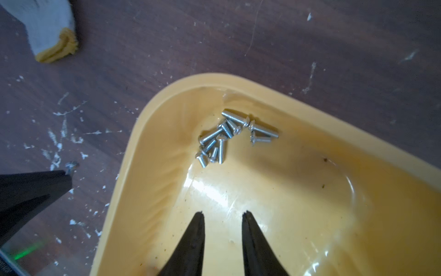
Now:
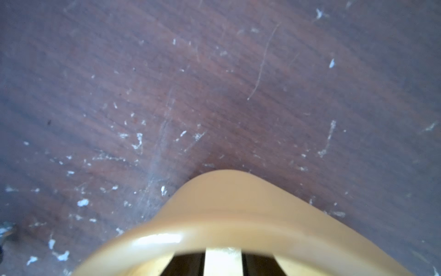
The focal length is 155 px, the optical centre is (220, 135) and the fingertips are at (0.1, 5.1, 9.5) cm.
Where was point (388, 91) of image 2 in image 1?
[362, 30]
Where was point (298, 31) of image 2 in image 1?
out of view
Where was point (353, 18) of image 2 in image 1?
out of view
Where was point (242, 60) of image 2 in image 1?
[240, 28]
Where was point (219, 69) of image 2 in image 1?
[224, 37]
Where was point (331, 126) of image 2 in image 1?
[312, 67]
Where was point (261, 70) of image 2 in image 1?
[253, 32]
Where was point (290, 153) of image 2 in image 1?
[279, 92]
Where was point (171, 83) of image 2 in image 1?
[193, 52]
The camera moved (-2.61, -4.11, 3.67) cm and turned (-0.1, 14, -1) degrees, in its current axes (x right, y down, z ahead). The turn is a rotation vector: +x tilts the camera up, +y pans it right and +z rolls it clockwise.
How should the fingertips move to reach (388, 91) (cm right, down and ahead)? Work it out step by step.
In image 1: (362, 30)
Lens distortion: small
Corrected for the turn = (362, 30) rotated by (0.1, -14, 1) degrees = (306, 48)
Parallax in x = 306 - 388 = -82 px
Pixels from centre = 306 - 220 = 86 px
Depth = (focal length × move right - pixels from centre × move ahead) / parallax = (155 × (-2.61) - 86 × 3.67) / (-82) = (-404.55 - 315.62) / (-82) = -720.17 / (-82) = 8.8 cm
Right of the camera = (x - centre x) × depth / focal length = (388 - 220) × 8.8 / 155 = 9.5 cm
Down from the camera = (y - centre y) × depth / focal length = (91 - 135) × 8.8 / 155 = -2.5 cm
Offset = (right, down, depth) - fingertips = (9.5, -2.5, 8.8) - (0.1, 5.1, 9.5) = (9.4, -7.6, -0.7) cm
Would the fingertips close on that exact spot? no
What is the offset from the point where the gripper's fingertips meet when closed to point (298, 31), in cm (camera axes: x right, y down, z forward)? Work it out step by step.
In image 1: out of view, so can't triangulate
Depth by eye ≈ 8.5 cm
Right of the camera ≈ 4.3 cm
Down from the camera ≈ -5.4 cm
Offset = (right, down, depth) - fingertips = (4.3, -5.4, 8.5) - (0.1, 5.1, 9.5) = (4.2, -10.5, -1.0) cm
Would the fingertips close on that exact spot? no
